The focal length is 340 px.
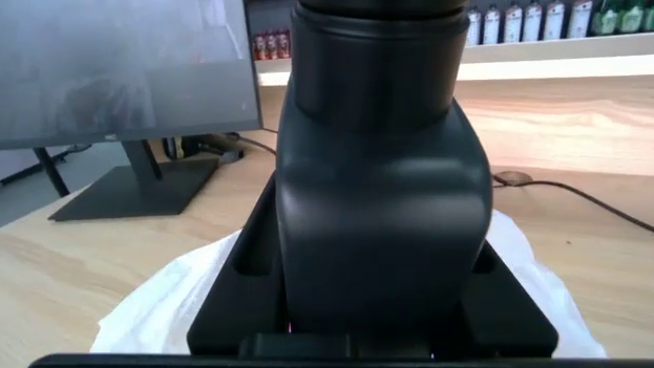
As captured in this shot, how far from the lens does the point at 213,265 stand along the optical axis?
11.23 inches

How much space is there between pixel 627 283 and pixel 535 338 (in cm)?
35.2

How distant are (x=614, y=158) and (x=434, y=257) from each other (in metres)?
0.548

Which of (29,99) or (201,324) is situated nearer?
(201,324)

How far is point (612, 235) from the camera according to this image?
1.230ft

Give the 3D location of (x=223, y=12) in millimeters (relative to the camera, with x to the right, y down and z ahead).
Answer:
(-140, -232, 468)

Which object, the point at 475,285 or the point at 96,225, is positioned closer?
the point at 475,285

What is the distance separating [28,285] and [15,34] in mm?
349

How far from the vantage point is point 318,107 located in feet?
0.207

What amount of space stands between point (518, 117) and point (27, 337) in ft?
2.110

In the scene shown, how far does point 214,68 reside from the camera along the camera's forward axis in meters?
0.496

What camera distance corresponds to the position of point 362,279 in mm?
65

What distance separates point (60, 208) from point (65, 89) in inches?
7.86

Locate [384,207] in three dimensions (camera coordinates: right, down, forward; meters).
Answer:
(0.009, 0.004, 0.056)

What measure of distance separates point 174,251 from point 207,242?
0.141 ft

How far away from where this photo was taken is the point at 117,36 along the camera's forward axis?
1.585ft

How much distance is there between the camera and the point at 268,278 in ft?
0.258

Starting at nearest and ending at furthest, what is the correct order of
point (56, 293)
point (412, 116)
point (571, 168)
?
point (412, 116) < point (56, 293) < point (571, 168)

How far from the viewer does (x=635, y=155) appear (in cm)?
45.5

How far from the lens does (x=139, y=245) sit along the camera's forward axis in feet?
1.563

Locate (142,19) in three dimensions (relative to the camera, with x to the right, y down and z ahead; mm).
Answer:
(-251, -224, 471)

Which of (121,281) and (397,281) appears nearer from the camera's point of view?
(397,281)

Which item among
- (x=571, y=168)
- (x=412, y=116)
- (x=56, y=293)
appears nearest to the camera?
(x=412, y=116)
